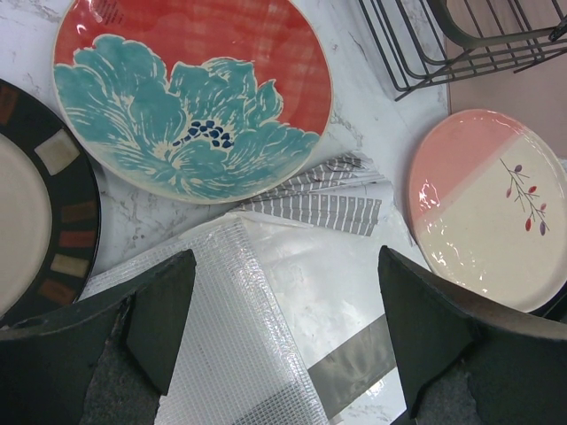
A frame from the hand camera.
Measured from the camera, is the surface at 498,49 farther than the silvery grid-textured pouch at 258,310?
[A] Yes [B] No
A
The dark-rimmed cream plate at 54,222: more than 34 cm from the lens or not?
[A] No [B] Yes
A
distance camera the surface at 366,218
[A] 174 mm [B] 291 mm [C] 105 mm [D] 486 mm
B
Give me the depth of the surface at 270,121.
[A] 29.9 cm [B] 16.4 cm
A
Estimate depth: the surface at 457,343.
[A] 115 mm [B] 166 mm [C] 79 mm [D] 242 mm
C
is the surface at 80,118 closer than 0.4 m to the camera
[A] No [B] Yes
B
